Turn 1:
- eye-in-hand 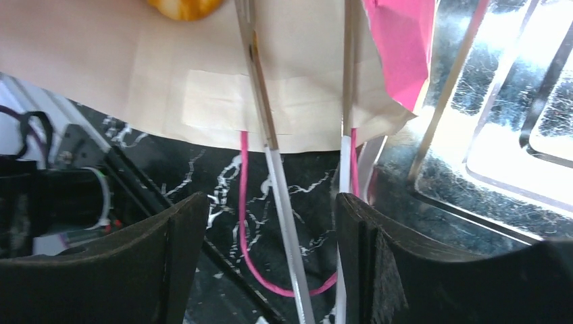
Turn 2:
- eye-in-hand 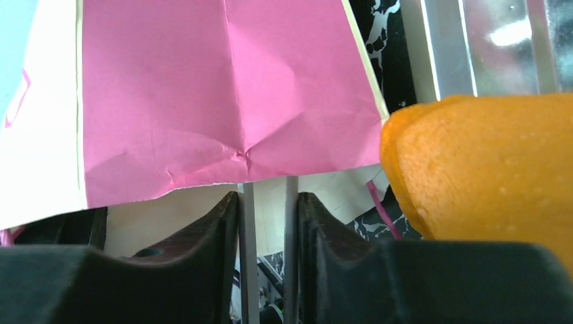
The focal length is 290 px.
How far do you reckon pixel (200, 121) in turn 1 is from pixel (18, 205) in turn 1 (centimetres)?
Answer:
14.7cm
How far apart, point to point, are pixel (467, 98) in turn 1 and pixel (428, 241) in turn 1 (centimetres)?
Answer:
12.3cm
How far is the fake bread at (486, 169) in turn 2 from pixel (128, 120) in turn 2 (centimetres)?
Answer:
11.3cm
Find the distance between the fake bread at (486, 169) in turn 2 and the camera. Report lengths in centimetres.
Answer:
6.5cm
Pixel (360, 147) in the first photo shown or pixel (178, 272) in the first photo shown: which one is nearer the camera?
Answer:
pixel (178, 272) in the first photo shown
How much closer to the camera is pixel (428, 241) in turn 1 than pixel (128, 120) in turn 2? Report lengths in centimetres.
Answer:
2.5cm
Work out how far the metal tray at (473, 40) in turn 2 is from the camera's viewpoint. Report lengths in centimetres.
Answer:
11.7cm
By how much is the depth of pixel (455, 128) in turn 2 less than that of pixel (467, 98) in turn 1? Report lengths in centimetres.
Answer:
9.9cm
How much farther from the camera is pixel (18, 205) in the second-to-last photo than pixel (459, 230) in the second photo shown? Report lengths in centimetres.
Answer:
14.7cm
